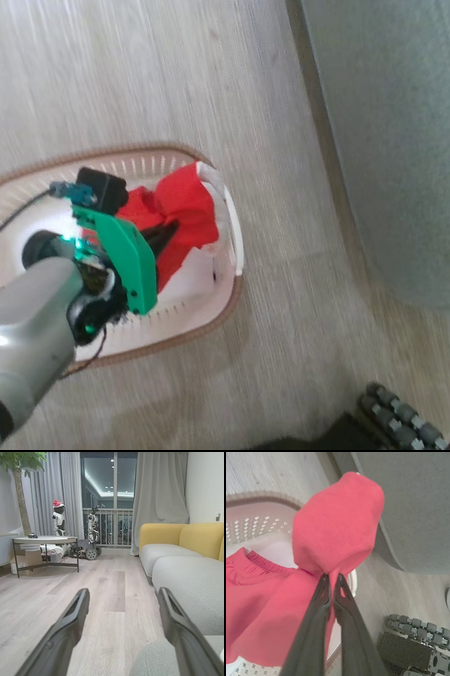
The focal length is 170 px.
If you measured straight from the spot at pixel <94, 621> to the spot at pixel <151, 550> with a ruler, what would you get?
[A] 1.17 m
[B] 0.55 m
A
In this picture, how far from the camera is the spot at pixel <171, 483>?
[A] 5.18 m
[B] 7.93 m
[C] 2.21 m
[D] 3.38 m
D
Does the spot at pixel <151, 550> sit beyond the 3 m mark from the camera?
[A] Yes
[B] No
B
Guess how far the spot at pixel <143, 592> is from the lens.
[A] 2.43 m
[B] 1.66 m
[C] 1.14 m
B
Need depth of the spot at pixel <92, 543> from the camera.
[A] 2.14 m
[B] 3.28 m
B
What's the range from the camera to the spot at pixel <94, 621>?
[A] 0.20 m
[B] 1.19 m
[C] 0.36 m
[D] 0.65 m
B
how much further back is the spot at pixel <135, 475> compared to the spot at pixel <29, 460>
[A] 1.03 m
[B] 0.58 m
A
